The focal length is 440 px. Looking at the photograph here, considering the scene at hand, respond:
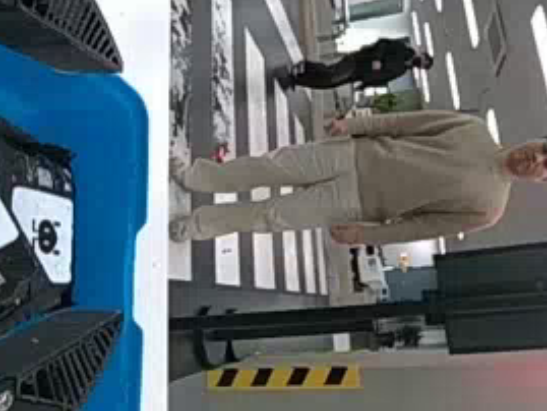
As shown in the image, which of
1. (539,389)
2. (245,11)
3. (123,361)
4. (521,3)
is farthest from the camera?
(521,3)

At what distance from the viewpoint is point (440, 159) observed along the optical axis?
6.036ft

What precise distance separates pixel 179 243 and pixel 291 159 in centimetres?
70.9

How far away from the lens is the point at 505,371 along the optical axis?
1.972 meters

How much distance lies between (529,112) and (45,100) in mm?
5434

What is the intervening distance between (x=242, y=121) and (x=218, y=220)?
145.2cm

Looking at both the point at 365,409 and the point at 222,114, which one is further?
the point at 222,114

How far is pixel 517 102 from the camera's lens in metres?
5.107

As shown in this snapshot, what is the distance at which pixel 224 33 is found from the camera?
320.7 cm

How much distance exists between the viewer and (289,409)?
2189 millimetres

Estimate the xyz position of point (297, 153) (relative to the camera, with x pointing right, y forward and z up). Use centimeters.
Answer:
(11.4, 205.0, 24.3)

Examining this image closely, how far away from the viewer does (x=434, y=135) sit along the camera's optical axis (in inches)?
75.18

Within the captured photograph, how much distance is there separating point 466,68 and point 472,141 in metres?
4.820

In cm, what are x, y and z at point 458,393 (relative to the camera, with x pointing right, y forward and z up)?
(83.8, 200.4, -85.1)

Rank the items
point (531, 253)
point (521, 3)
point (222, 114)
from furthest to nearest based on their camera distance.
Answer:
point (521, 3)
point (222, 114)
point (531, 253)

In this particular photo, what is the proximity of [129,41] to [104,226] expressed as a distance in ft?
0.882

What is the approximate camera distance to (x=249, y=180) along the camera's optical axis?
7.068 feet

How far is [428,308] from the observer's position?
140.7cm

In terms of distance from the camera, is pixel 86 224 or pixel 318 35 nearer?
pixel 86 224

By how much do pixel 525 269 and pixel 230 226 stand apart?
50.31 inches

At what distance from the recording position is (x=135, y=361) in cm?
35.3

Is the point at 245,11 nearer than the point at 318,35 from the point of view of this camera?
Yes

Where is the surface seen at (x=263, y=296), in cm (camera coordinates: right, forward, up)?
(-7.8, 347.8, -70.3)
